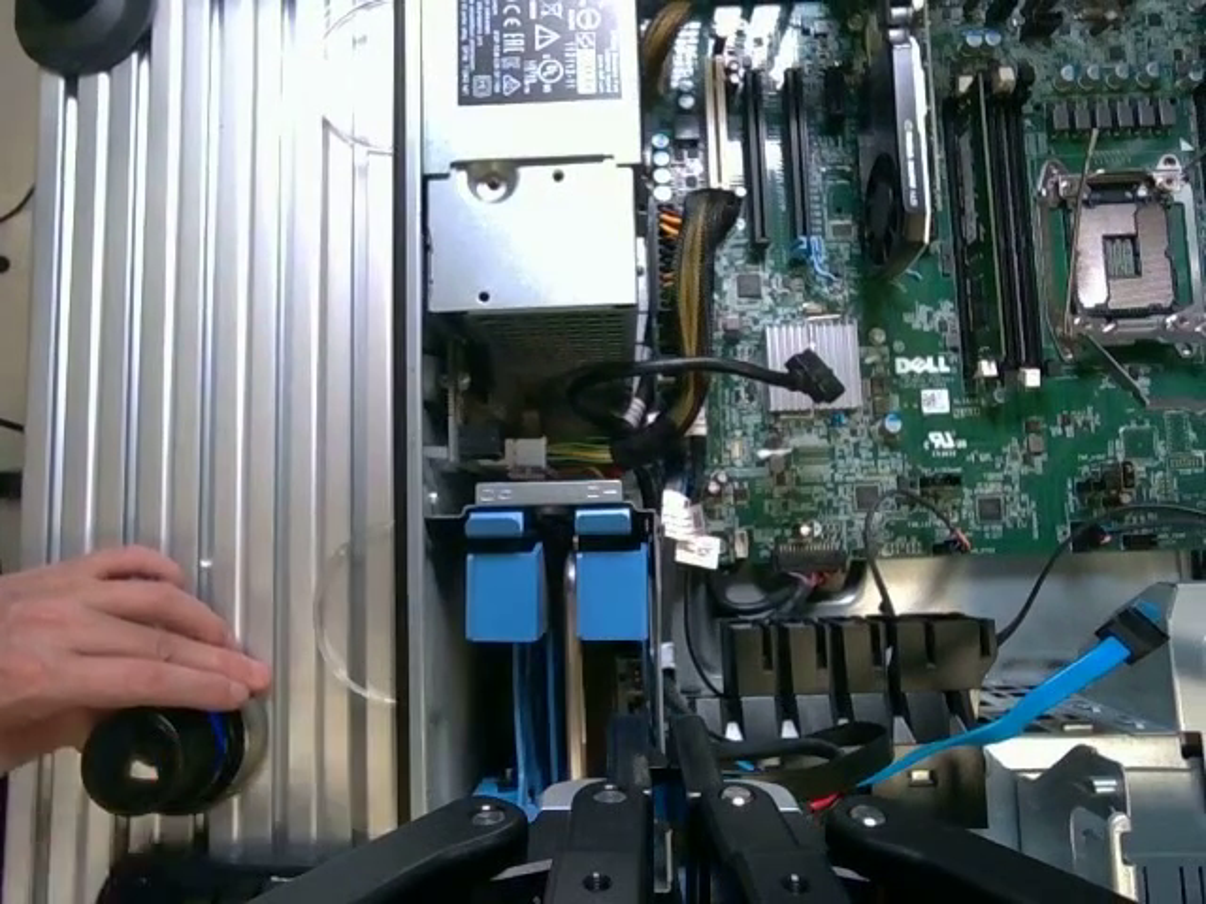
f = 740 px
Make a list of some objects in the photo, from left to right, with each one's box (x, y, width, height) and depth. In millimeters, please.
ribbed aluminum panel: [4, 0, 394, 904]; 408 mm
black cylindrical knob: [81, 708, 181, 109]; 327 mm
black power cable: [565, 348, 281, 119]; 302 mm
green computer motherboard: [652, 0, 554, 561]; 345 mm
black power cable: [705, 569, 109, 53]; 345 mm
black RAM slot: [742, 70, 29, 182]; 369 mm
ribbed aluminum panel: [765, 318, 98, 94]; 355 mm
black RAM slot: [780, 68, 30, 173]; 369 mm
black RAM slot: [942, 100, 34, 279]; 362 mm
black RAM slot: [987, 96, 55, 273]; 366 mm
black power cable: [997, 503, 209, 143]; 354 mm

